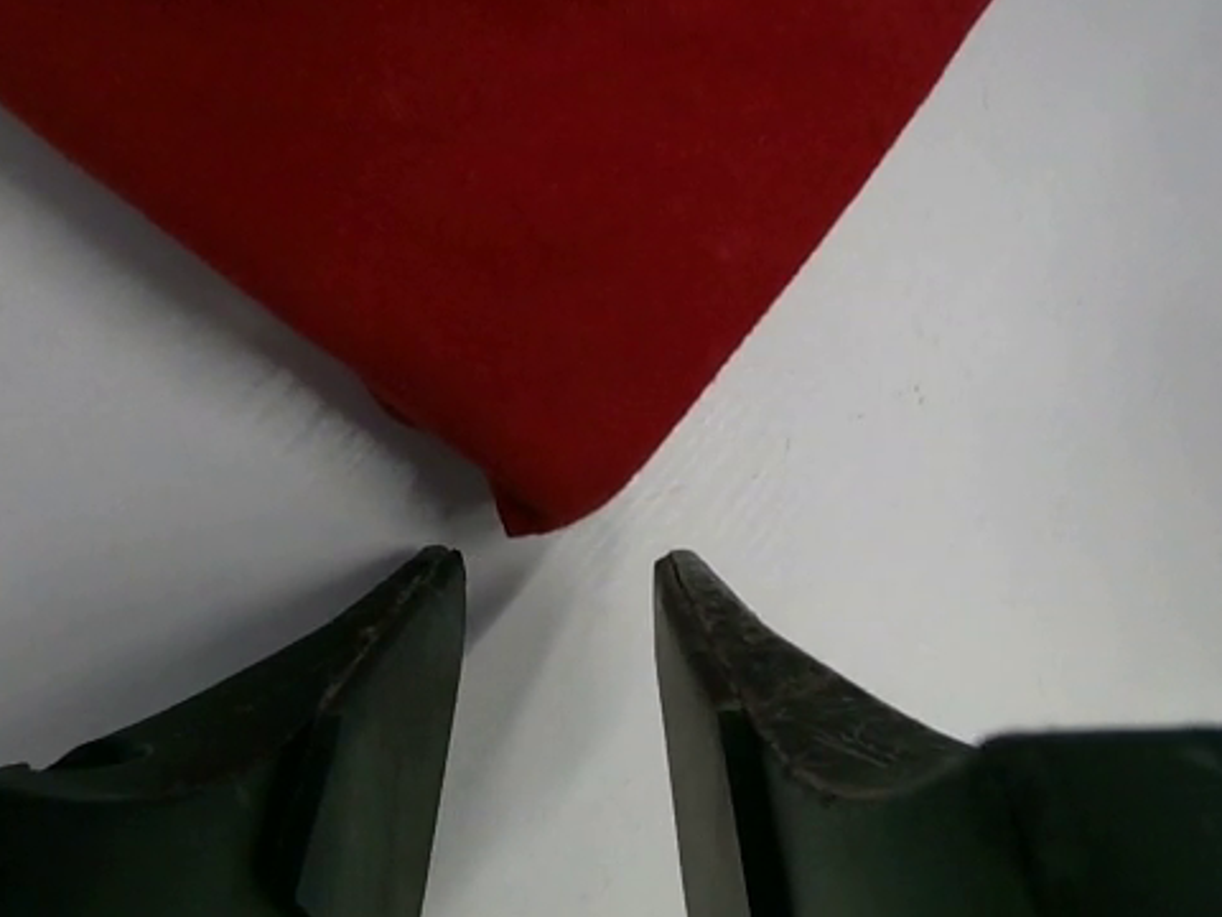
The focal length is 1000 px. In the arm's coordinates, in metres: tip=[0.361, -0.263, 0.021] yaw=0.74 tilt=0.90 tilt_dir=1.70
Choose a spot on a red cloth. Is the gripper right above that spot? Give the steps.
Red cloth: pixel (512, 105)
Where the gripper would land: (515, 547)
Offset right in the image ≈ -0.011 m
Offset up in the image ≈ 0.063 m
Image right, in the arm's axes = (cos(yaw), sin(yaw)) = (cos(0.74), sin(0.74)) = (0.738, 0.674)
Image up, in the arm's axes = (-sin(yaw), cos(yaw)) = (-0.674, 0.738)
Move = offset right × image right + offset up × image up = -0.011 × (0.738, 0.674) + 0.063 × (-0.674, 0.738) = (-0.051, 0.039) m
Target = tip + move = (0.361, -0.263) + (-0.051, 0.039) = (0.310, -0.224) m
Length of the move = √((-0.051)² + 0.039²) = 0.064 m
Lined up (within 0.02 m)? 0.064 ≥ 0.02, so no
